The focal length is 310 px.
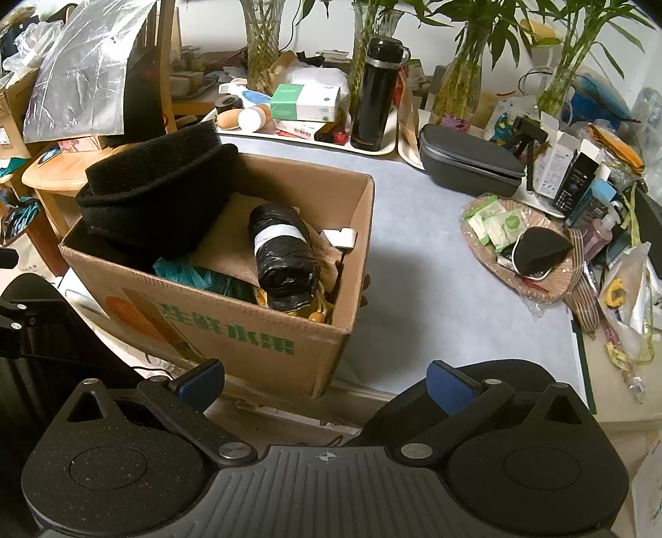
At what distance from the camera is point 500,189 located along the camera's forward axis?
1.622ft

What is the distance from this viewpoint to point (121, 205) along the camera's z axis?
0.171 m

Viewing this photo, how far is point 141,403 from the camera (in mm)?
70

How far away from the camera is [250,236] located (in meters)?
0.268

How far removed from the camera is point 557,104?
1.627ft

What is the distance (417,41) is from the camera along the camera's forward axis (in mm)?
823

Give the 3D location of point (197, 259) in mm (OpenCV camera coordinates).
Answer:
(-111, -24, 250)

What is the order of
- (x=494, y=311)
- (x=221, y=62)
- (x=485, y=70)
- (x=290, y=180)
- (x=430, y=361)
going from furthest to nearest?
1. (x=221, y=62)
2. (x=485, y=70)
3. (x=494, y=311)
4. (x=430, y=361)
5. (x=290, y=180)

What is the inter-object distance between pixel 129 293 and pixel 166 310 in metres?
0.038

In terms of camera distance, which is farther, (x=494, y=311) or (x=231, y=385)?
(x=494, y=311)

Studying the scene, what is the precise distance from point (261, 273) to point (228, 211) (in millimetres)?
95

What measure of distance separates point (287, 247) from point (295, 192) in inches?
3.69

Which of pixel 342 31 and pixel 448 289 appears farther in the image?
pixel 342 31

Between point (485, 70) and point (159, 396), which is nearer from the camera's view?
point (159, 396)

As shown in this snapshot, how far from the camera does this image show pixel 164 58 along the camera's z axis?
61.1cm

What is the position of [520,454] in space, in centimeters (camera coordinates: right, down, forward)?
(4.1, 3.5, 4.9)

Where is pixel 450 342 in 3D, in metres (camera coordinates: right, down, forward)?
(0.156, 0.070, 0.369)

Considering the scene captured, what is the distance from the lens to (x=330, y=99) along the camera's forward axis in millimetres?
524

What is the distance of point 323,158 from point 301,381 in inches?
17.10

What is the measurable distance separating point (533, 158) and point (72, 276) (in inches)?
36.70

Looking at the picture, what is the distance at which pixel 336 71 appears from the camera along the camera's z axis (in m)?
0.629

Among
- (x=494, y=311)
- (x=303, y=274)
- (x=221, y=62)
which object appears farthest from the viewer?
(x=221, y=62)

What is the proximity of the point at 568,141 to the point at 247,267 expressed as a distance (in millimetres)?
663
